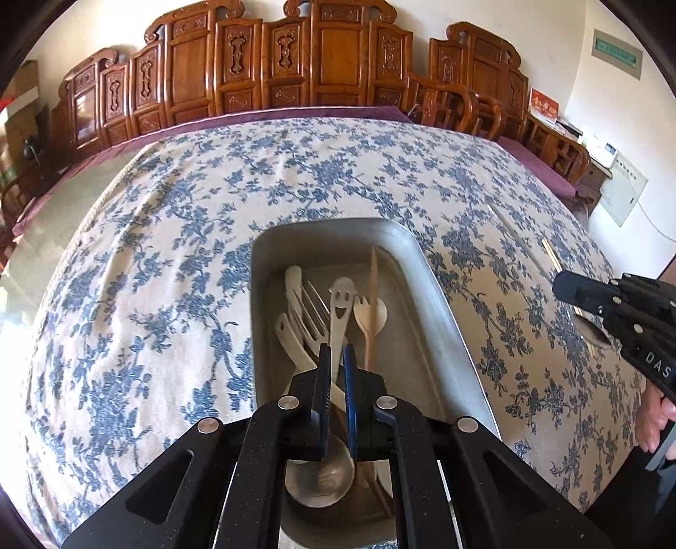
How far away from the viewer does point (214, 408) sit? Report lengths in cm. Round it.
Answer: 16
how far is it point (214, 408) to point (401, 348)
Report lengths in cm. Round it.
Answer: 15
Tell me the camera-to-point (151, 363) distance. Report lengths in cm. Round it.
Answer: 17
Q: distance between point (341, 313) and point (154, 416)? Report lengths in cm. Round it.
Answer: 17
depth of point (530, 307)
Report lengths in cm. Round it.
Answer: 23
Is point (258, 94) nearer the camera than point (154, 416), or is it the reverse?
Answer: point (154, 416)
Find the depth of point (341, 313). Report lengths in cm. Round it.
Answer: 19
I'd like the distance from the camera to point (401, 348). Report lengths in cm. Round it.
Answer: 19
